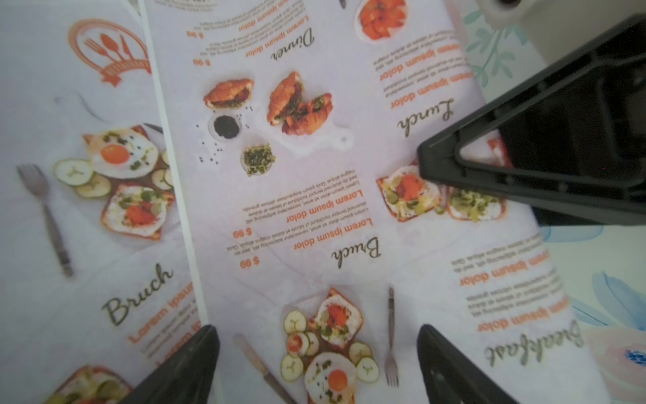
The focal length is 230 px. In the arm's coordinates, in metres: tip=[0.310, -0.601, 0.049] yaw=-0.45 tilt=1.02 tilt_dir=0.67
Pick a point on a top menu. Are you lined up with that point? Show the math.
Top menu: at (314, 210)
Where the gripper would land if lowered straight down: (298, 330)
Offset right in the image ~ 0.001 m
Offset up in the image ~ 0.054 m
Image right, in the arm's axes = (cos(yaw), sin(yaw)) = (cos(-0.45), sin(-0.45)) = (0.900, -0.435)
Image up, in the arm's axes = (-sin(yaw), cos(yaw)) = (0.435, 0.900)
Move = offset right * image right + offset up * image up = 0.001 * (0.900, -0.435) + 0.054 * (0.435, 0.900) = (0.024, 0.048) m
New position = tip + move = (0.310, -0.601) + (0.024, 0.048) = (0.334, -0.553) m
Distance to move = sqrt(0.024**2 + 0.048**2) = 0.054 m
Lined up (within 0.02 m)? 0.054 >= 0.02, so no
